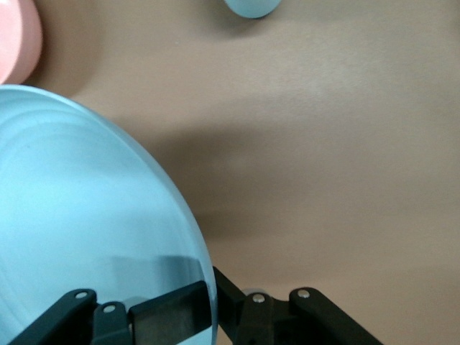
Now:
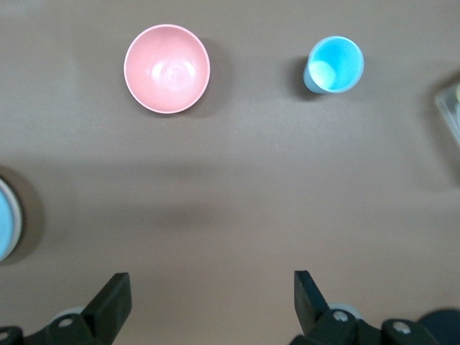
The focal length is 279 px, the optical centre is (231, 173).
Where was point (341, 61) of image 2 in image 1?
out of view
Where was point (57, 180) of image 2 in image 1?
out of view
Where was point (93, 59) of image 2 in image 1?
out of view
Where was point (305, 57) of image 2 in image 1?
out of view
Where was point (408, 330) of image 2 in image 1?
on the gripper
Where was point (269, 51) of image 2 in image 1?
out of view
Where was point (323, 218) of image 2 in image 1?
[295, 237]
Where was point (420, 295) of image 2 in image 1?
out of view
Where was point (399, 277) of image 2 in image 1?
[437, 314]
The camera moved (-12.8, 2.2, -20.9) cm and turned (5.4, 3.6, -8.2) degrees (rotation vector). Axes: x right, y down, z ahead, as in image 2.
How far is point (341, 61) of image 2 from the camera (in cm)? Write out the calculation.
In image 1: out of view, so can't triangulate
Depth by eye ~ 43.7 cm
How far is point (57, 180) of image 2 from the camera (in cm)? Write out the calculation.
In image 1: out of view, so can't triangulate
Depth by eye ~ 50.8 cm
